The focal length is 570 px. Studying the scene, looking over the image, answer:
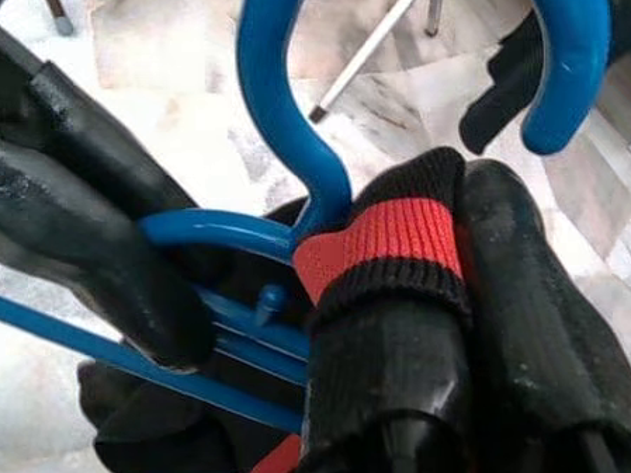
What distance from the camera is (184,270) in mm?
139

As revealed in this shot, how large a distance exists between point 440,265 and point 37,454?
86.3 centimetres

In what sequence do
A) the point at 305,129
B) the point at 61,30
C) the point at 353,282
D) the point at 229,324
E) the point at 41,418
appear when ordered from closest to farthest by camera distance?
1. the point at 353,282
2. the point at 305,129
3. the point at 229,324
4. the point at 41,418
5. the point at 61,30

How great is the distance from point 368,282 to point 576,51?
0.133 ft

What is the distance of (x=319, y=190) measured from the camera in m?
0.101

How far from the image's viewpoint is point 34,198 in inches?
4.87

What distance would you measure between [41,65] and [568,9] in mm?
127

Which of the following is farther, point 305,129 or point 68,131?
point 68,131

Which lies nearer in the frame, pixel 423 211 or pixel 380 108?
pixel 423 211

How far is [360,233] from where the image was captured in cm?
6.7

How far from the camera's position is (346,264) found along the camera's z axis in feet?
0.209

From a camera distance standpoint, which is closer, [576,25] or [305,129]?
[576,25]

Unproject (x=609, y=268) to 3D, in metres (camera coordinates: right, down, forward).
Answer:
(0.649, 0.072, 1.205)

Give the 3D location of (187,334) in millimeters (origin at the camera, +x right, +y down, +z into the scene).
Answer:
(-29, 22, 133)

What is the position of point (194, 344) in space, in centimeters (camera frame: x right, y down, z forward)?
(-2.8, 2.5, 13.4)

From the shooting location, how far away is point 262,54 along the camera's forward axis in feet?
0.245

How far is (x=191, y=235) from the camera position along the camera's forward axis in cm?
13.1

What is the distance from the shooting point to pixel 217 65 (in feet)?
3.578

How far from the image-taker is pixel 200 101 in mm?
1051

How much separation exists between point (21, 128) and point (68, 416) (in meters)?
0.769

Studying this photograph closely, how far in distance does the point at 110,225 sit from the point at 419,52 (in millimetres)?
1244

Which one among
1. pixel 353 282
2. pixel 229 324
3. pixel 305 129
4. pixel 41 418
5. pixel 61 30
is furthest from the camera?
pixel 61 30
